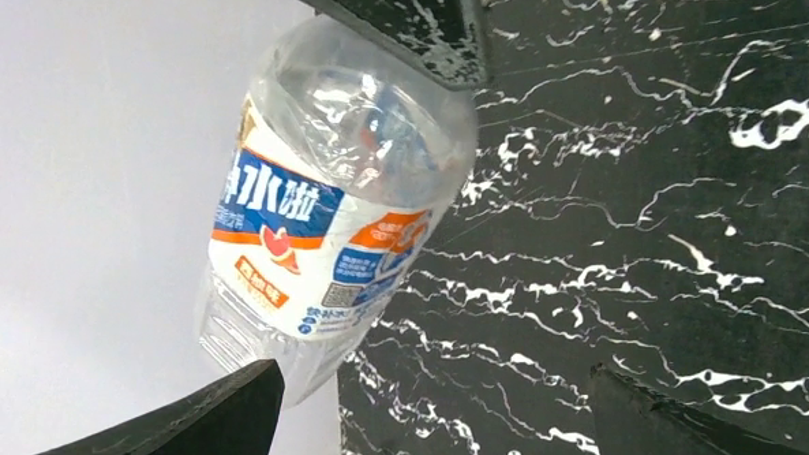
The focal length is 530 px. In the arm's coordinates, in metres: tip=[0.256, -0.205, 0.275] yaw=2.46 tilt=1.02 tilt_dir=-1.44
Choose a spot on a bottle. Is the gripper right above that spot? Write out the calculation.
Bottle: pixel (356, 148)
Spot straight below the gripper: (771, 276)
Gap right in the picture ~ -0.018 m
Gap up in the picture ~ 0.062 m
Picture right, in the arm's axes = (cos(yaw), sin(yaw)) = (cos(2.46), sin(2.46)) = (-0.777, 0.630)
Picture up, in the arm's axes = (-sin(yaw), cos(yaw)) = (-0.630, -0.777)
Move = gap right * picture right + gap up * picture up = -0.018 * (-0.777, 0.630) + 0.062 * (-0.630, -0.777) = (-0.025, -0.060) m
New position = tip + move = (0.256, -0.205) + (-0.025, -0.060) = (0.231, -0.265) m
Length of the move = sqrt((-0.025)**2 + (-0.060)**2) = 0.065 m
Lined up (within 0.02 m)? 0.065 >= 0.02, so no
